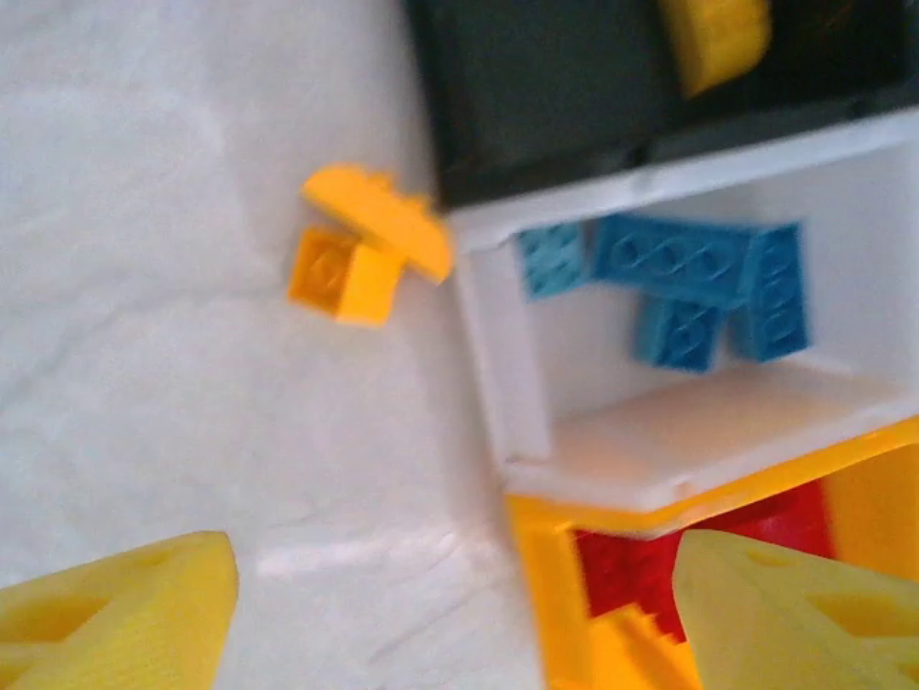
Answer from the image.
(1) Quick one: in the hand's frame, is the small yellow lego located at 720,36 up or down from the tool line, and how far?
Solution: up 8.7 centimetres
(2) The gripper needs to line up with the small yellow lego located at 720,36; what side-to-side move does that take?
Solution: right 11.6 centimetres
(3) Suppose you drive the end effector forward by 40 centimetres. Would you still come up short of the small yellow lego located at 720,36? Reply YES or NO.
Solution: NO
